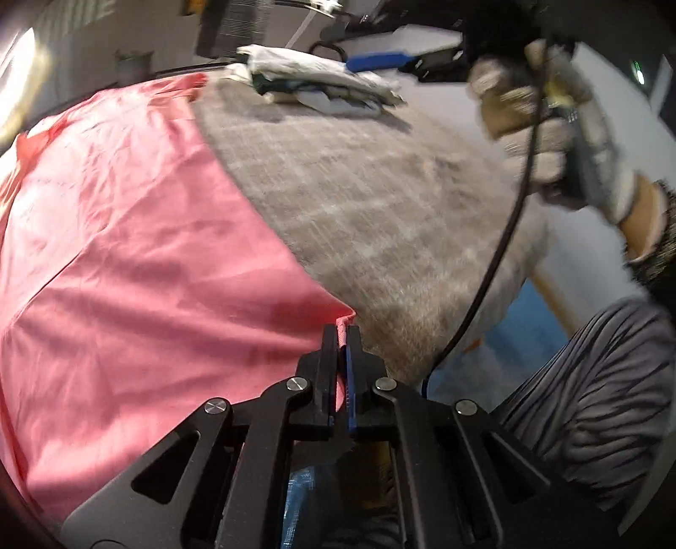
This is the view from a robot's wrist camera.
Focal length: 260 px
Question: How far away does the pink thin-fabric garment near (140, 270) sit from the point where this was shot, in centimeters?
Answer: approximately 11.5 cm

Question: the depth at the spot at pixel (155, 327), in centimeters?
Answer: approximately 10.3 cm

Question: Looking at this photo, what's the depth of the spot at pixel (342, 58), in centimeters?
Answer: approximately 82.5 cm

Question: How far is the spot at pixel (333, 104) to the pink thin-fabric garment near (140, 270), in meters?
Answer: approximately 0.323 m

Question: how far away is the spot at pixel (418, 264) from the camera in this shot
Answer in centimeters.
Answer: approximately 17.5 cm

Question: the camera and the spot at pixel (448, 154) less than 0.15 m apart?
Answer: no

